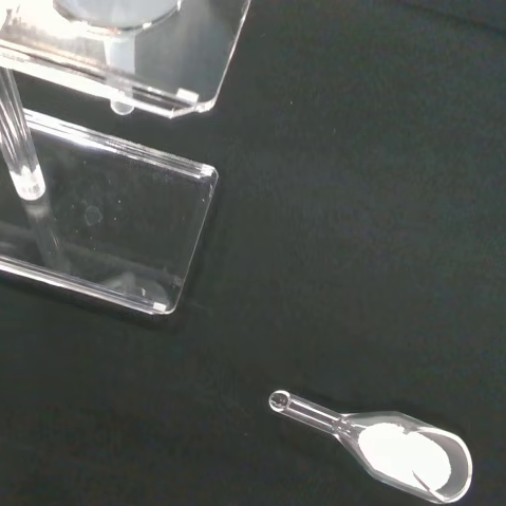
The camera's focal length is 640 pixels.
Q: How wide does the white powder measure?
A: 25 mm
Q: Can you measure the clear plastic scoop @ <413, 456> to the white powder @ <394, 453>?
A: 10 mm
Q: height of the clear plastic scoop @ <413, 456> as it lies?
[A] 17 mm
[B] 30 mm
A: A
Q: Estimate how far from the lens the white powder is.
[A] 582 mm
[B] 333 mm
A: B
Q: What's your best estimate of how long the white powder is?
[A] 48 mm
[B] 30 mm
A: A
